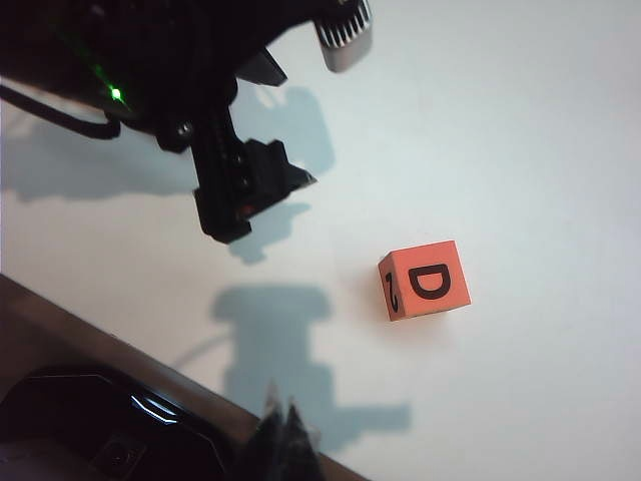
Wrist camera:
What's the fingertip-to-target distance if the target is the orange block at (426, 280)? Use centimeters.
approximately 26.1 cm
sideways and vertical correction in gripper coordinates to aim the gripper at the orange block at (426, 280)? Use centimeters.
right 8.0 cm / down 12.4 cm
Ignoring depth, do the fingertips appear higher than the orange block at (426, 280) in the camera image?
no
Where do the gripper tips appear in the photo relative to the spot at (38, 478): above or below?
above
